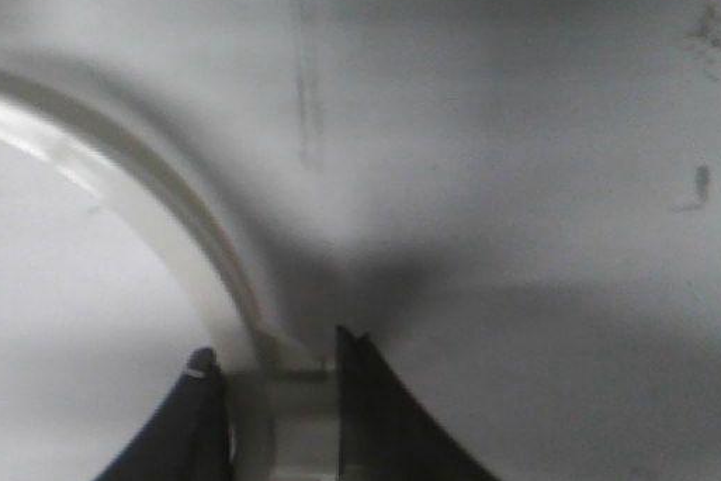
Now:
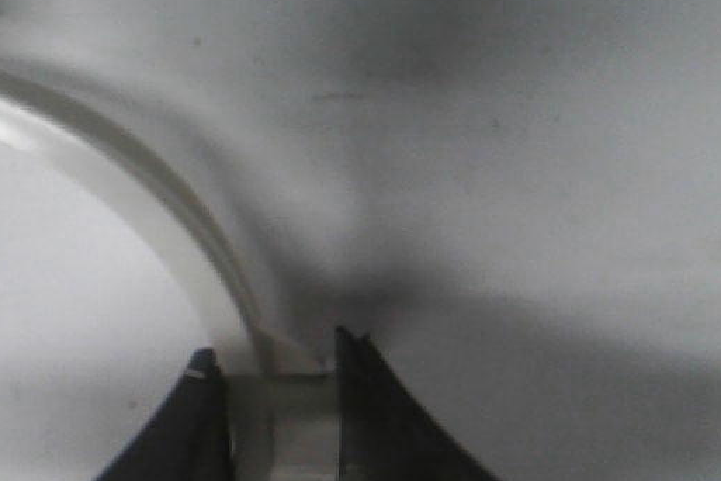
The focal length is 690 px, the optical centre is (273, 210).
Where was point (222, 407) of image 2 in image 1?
on the gripper
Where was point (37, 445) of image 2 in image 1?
out of view
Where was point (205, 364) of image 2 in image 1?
on the gripper
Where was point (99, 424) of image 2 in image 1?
out of view
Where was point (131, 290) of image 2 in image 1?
out of view
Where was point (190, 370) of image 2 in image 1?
on the gripper
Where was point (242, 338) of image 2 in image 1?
moved
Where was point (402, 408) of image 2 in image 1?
on the gripper
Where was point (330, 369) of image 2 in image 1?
on the gripper
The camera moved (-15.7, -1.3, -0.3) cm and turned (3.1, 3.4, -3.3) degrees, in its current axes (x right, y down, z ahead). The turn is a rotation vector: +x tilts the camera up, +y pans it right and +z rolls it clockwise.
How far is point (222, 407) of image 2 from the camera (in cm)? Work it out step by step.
In image 1: it moves with the camera, so can't triangulate
Depth ≈ 9.2 cm
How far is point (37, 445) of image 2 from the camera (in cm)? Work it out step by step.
In image 1: out of view, so can't triangulate
Depth ≈ 14.1 cm
